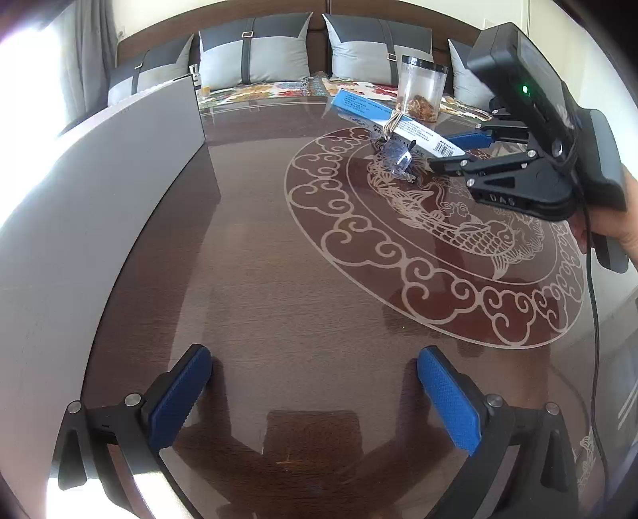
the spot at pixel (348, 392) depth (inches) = 4.1
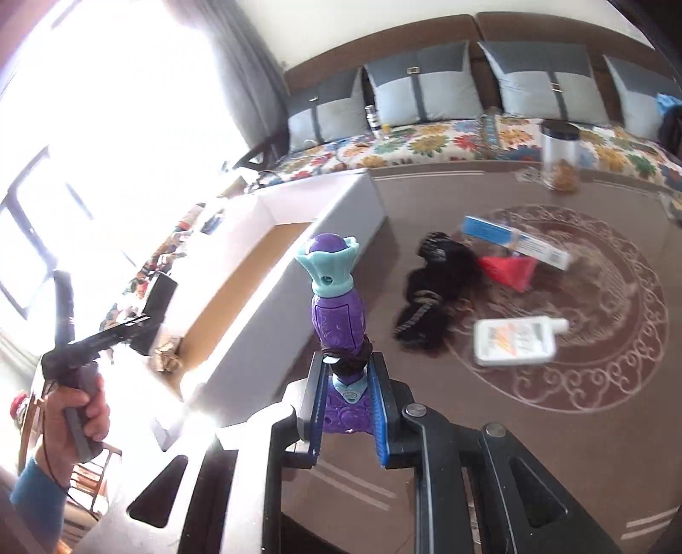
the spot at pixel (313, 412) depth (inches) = 3.2
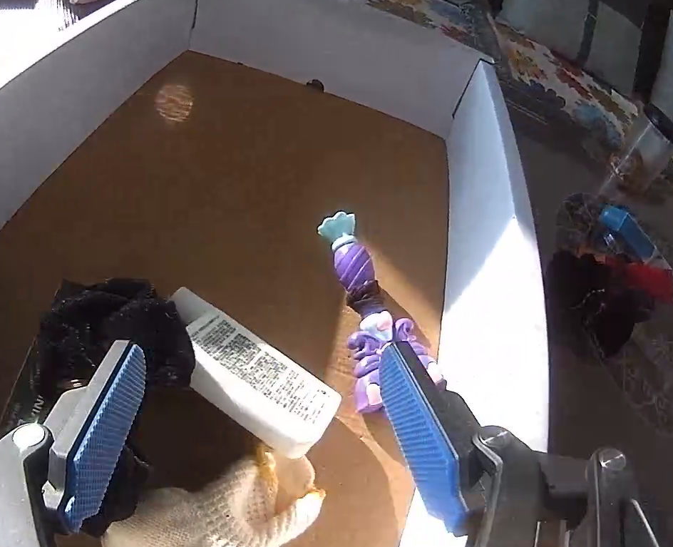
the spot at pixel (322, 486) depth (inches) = 8.2
